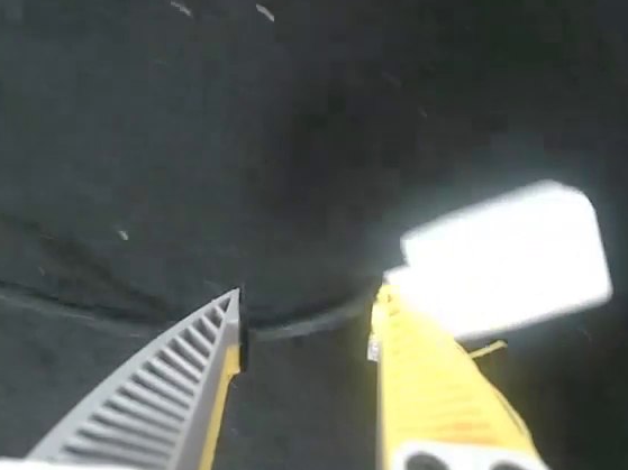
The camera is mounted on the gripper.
Q: Guess how far point (x=429, y=363) is from the lens. Tell me briefly.
A: Maybe 10.0 cm.
Q: Report the depth value at point (x=480, y=102). Tell me briefly.
A: The depth is 15.4 cm.
Q: Depth reading at point (x=184, y=366)? Tell me briefly.
A: Depth: 9.5 cm.
